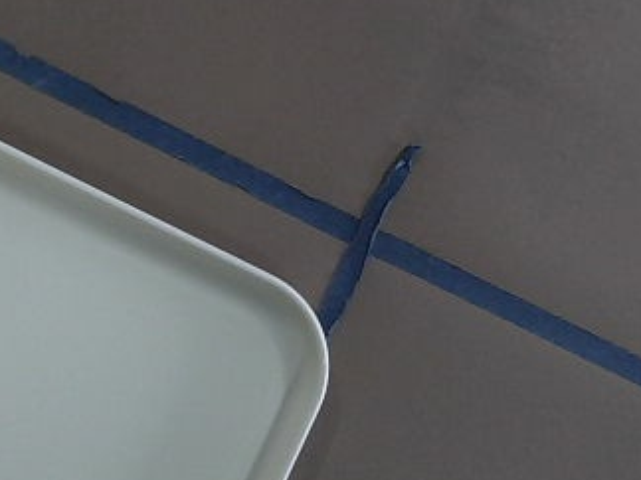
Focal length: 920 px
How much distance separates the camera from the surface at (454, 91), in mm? The depth is 347 mm.
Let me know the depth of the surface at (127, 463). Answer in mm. 310 mm, roughly.
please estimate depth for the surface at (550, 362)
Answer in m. Close to 0.348 m.
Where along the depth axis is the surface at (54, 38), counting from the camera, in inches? 12.5 in, roughly.
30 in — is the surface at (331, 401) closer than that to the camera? yes
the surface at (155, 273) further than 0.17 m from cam yes
